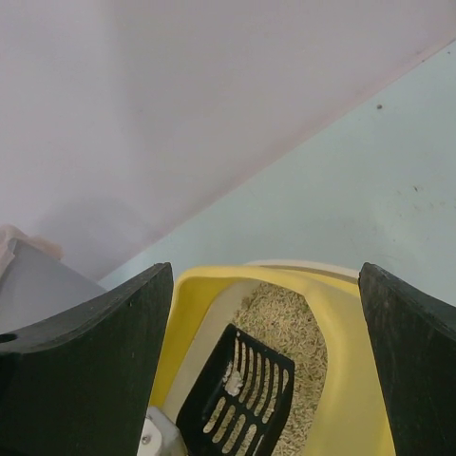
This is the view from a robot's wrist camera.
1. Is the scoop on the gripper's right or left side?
left
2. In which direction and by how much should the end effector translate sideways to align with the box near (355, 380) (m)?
0.062 m right
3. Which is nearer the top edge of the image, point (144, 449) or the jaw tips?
the jaw tips
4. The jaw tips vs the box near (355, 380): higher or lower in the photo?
higher
